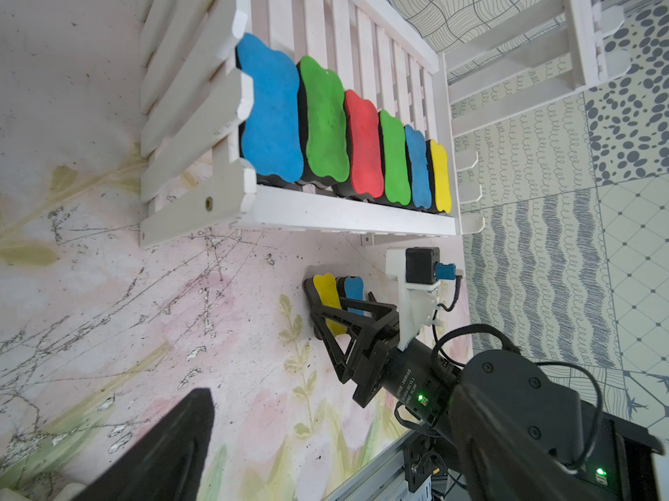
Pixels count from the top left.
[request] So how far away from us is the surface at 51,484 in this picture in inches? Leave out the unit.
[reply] 7.3
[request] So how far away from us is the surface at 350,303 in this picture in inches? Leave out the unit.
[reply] 13.4
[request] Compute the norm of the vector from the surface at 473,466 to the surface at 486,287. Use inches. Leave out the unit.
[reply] 30.2
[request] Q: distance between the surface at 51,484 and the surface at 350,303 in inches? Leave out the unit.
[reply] 10.6
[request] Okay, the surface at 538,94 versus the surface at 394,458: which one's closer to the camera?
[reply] surface at 538,94
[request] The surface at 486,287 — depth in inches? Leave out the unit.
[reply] 29.8
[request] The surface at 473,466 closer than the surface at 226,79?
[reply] yes
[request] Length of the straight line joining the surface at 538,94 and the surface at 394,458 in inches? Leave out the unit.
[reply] 19.2
